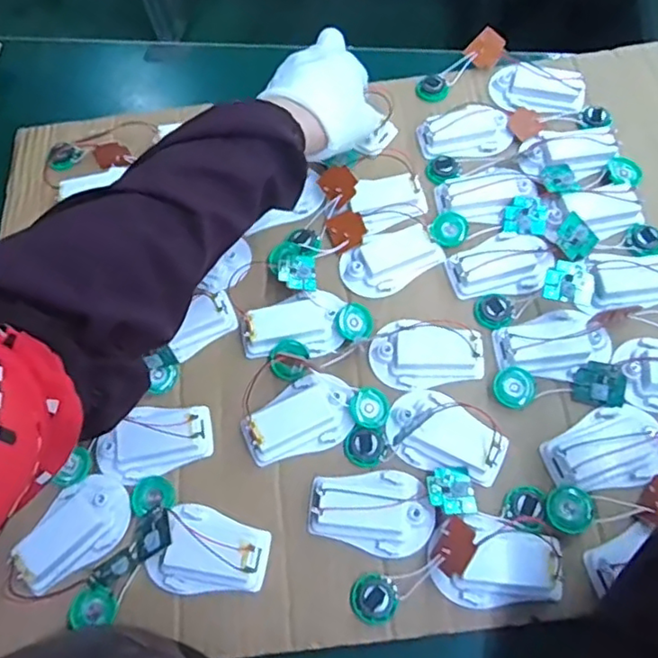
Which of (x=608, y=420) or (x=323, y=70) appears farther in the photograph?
(x=323, y=70)

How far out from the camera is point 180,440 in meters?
0.415

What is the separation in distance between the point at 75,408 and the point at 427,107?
1.335 ft

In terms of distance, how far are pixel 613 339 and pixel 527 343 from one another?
2.97 inches

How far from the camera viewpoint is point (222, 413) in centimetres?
43.8

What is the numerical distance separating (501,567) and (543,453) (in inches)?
3.14

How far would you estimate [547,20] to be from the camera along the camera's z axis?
4.760 ft

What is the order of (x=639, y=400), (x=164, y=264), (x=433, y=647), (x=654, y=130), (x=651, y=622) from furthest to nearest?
(x=654, y=130), (x=639, y=400), (x=433, y=647), (x=164, y=264), (x=651, y=622)

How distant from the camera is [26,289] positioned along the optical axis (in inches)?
10.90

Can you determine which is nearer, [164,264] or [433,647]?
[164,264]

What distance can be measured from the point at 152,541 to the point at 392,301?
0.770ft

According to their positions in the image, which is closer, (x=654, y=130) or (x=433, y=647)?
(x=433, y=647)

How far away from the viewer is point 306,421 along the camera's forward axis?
1.371 feet

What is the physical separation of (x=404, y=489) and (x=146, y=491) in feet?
0.565

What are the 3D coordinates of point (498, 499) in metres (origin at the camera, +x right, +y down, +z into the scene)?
(0.110, 0.111, 0.398)

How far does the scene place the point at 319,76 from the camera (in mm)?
444

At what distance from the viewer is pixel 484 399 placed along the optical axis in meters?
0.428

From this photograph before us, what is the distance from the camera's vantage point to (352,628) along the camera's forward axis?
376 millimetres

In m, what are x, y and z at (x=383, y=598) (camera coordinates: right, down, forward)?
(0.033, 0.163, 0.373)

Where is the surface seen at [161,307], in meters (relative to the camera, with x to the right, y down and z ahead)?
(-0.089, -0.012, 0.324)

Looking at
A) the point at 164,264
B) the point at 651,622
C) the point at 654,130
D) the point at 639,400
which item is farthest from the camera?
the point at 654,130

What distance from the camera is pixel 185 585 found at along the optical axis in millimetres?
387

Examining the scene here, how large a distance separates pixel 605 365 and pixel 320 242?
22.9cm
